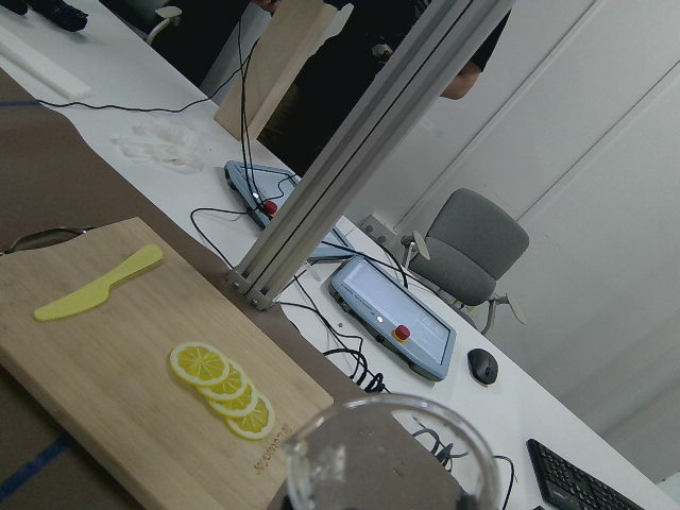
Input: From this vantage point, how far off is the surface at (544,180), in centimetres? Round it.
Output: That's 229 cm.
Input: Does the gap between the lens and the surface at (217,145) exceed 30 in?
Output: yes
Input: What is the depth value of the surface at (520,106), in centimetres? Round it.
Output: It's 222 cm away.
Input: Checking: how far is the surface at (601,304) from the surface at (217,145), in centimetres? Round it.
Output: Best guess: 204 cm.
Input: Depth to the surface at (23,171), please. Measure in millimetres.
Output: Its depth is about 567 mm.
